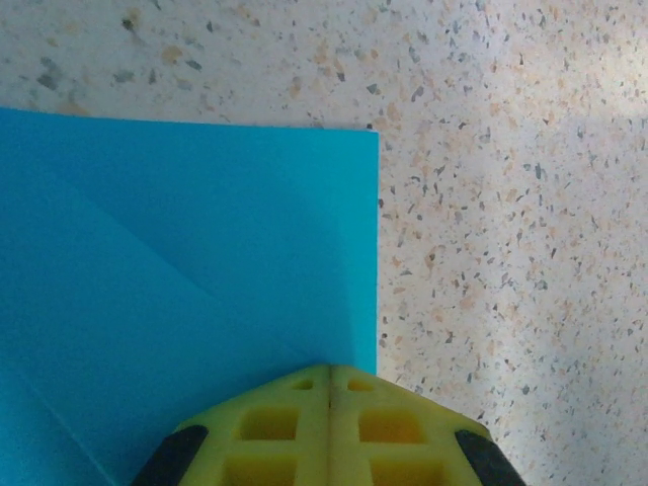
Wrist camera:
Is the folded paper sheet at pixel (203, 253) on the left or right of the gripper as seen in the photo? left
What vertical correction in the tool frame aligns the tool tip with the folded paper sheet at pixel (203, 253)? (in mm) up 37 mm
